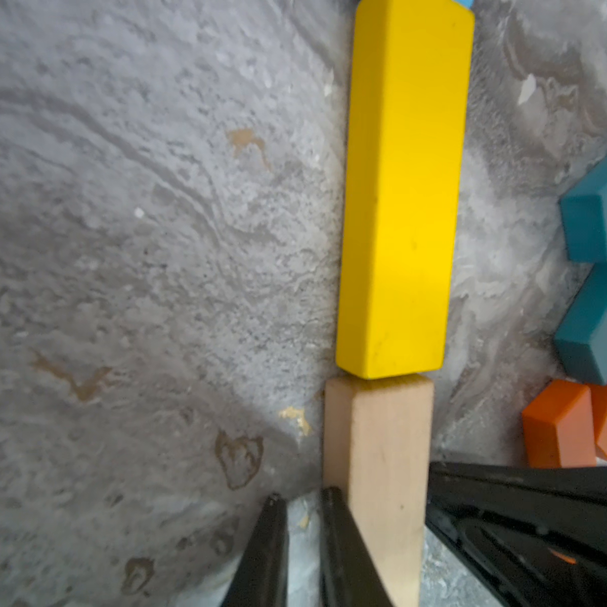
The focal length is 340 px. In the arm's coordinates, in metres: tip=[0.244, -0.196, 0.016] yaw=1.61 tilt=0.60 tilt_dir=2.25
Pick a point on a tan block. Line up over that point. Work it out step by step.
Tan block: at (378, 436)
Where the gripper would land: (299, 495)
Offset right in the picture ≈ 0.016 m
Offset up in the picture ≈ 0.020 m
Picture right, in the arm's axes = (cos(yaw), sin(yaw)) = (cos(1.61), sin(1.61)) = (-0.039, 0.999)
Picture up, in the arm's axes = (-sin(yaw), cos(yaw)) = (-0.999, -0.039)
Move = offset right × picture right + offset up × picture up = 0.016 × (-0.039, 0.999) + 0.020 × (-0.999, -0.039) = (-0.021, 0.015) m
Target = tip + move = (0.244, -0.196) + (-0.021, 0.015) = (0.223, -0.181) m
Length of the move = √((-0.021)² + 0.015²) = 0.026 m
Lined up already (within 0.02 m)? 0.026 ≥ 0.02, so no
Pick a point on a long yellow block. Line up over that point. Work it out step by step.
Long yellow block: at (400, 200)
Where the gripper would land: (299, 495)
Offset right in the picture ≈ 0.020 m
Offset up in the picture ≈ 0.076 m
Picture right, in the arm's axes = (cos(yaw), sin(yaw)) = (cos(1.61), sin(1.61)) = (-0.039, 0.999)
Picture up, in the arm's axes = (-sin(yaw), cos(yaw)) = (-0.999, -0.039)
Move = offset right × picture right + offset up × picture up = 0.020 × (-0.039, 0.999) + 0.076 × (-0.999, -0.039) = (-0.077, 0.017) m
Target = tip + move = (0.244, -0.196) + (-0.077, 0.017) = (0.167, -0.179) m
Length of the move = √((-0.077)² + 0.017²) = 0.079 m
Lined up already (within 0.02 m)? 0.079 ≥ 0.02, so no
